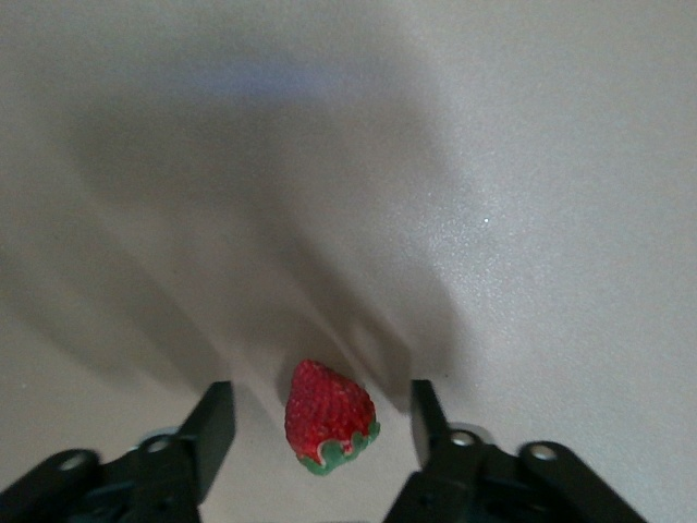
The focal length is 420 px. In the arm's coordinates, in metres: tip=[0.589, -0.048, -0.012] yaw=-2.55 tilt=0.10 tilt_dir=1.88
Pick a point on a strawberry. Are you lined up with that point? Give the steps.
Strawberry: at (330, 413)
Going straight down, the gripper lands at: (323, 416)
Offset right in the picture ≈ 0.004 m
Offset up in the picture ≈ 0.017 m
Picture right, in the arm's axes = (cos(yaw), sin(yaw)) = (cos(-2.55), sin(-2.55)) = (-0.830, -0.558)
Picture up, in the arm's axes = (-sin(yaw), cos(yaw)) = (0.558, -0.830)
Move = offset right × picture right + offset up × picture up = 0.004 × (-0.830, -0.558) + 0.017 × (0.558, -0.830) = (0.006, -0.016) m
New position = tip + move = (0.589, -0.048) + (0.006, -0.016) = (0.595, -0.064) m
Distance to move = √(0.006² + (-0.016)²) = 0.017 m
Lined up (within 0.02 m)? 0.017 < 0.02, so yes
